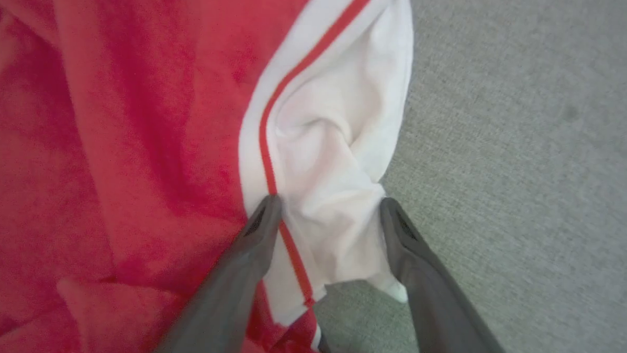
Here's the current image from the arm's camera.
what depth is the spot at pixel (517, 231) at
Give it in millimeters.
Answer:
That's 97 mm.
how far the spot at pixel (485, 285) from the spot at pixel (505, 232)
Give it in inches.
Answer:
It's about 0.9 in.
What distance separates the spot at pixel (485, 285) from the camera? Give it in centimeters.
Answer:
It's roughly 9.7 cm from the lens.
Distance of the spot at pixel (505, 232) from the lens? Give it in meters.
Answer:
It's 0.097 m away.
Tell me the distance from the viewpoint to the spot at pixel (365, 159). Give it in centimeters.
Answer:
I'd estimate 9.7 cm.
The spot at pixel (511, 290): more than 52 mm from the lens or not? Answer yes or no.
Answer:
Yes.
